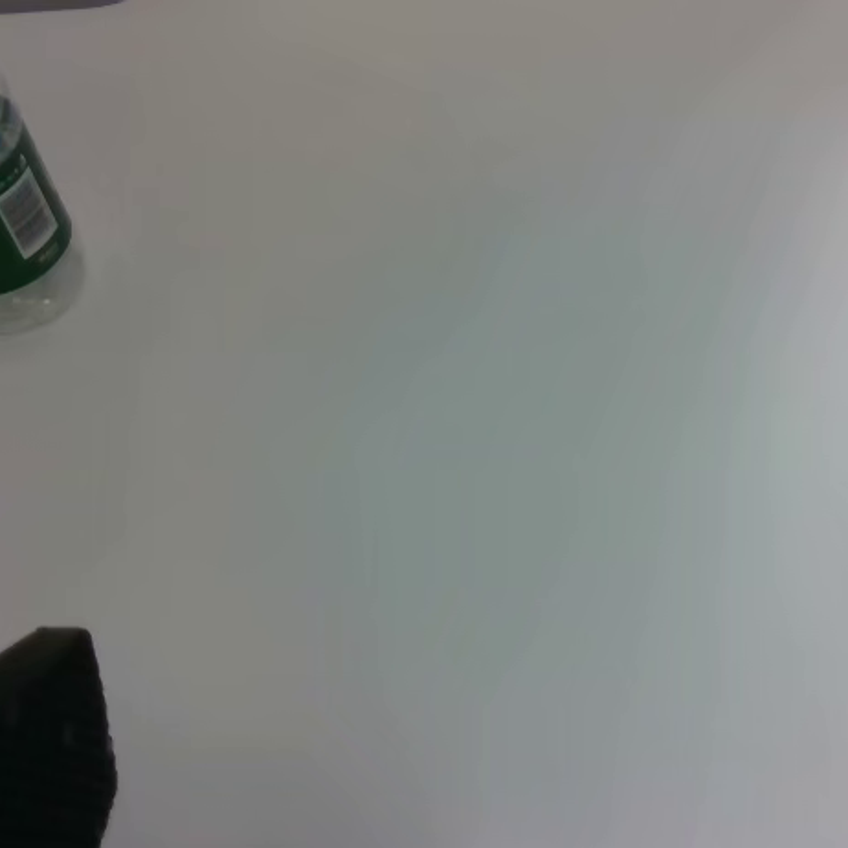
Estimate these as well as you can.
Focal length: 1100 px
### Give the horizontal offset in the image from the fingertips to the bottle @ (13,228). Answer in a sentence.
It's 0.187 meters left.

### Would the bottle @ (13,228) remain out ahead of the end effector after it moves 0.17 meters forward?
Yes

